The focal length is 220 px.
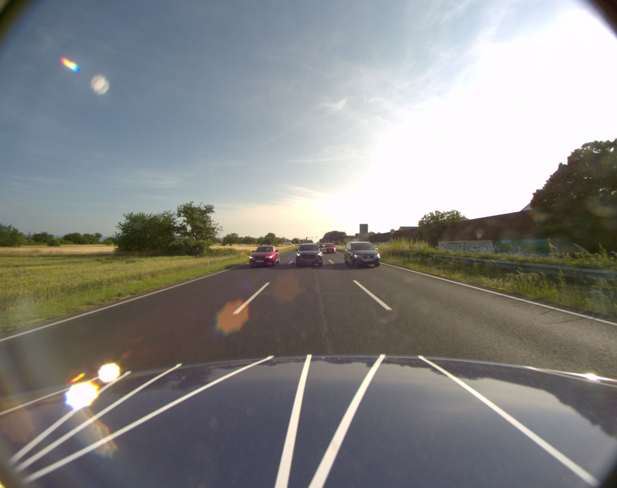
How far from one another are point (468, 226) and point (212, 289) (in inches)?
1882

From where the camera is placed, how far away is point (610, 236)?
22.1 meters

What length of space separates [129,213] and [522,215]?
62050mm

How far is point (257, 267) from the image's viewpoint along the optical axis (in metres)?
16.2

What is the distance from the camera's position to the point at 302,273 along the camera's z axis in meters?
12.1

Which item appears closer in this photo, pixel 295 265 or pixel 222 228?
pixel 295 265

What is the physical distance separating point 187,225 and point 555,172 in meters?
45.0

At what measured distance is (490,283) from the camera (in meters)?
7.98

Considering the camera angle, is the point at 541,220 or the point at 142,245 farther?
the point at 142,245

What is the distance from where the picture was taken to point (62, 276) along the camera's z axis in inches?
472

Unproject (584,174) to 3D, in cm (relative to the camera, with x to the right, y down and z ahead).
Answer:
(2521, -655, 1987)

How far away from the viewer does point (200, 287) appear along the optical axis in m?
8.97

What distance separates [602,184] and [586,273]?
2310 centimetres

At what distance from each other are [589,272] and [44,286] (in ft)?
62.2

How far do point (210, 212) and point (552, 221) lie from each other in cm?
4452

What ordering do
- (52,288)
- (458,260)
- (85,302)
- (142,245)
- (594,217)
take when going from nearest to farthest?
(85,302) < (52,288) < (458,260) < (594,217) < (142,245)

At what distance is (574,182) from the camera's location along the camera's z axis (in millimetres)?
20586

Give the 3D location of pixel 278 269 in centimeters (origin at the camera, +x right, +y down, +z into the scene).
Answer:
(-212, 156, 1455)

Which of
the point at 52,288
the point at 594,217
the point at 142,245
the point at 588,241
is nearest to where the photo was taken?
the point at 52,288

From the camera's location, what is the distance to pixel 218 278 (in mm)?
11320

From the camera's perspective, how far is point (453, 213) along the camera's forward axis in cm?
5095

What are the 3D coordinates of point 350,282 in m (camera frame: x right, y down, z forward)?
(1.72, 1.53, 9.17)

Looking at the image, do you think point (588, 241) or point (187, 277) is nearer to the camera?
point (187, 277)
